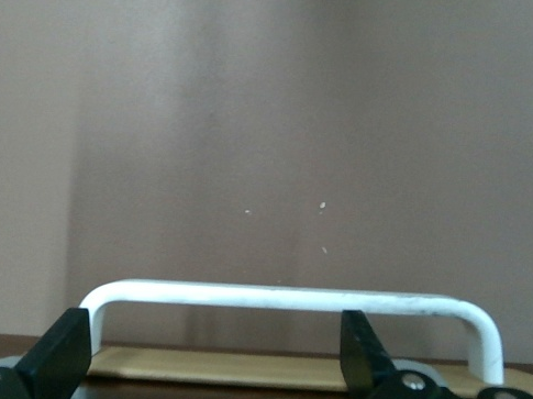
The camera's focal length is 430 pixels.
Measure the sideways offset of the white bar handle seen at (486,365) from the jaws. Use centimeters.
11.2cm right
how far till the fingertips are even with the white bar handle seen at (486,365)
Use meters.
approx. 0.011m
